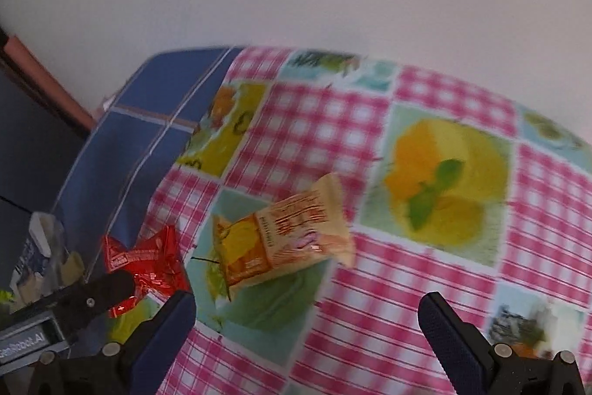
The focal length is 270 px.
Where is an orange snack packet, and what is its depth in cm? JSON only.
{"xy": [287, 234], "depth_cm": 17.2}
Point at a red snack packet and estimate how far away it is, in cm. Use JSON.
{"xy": [143, 260], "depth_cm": 18.0}
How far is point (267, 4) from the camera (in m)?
0.228
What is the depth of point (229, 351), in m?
0.187
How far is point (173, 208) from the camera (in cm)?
24.3
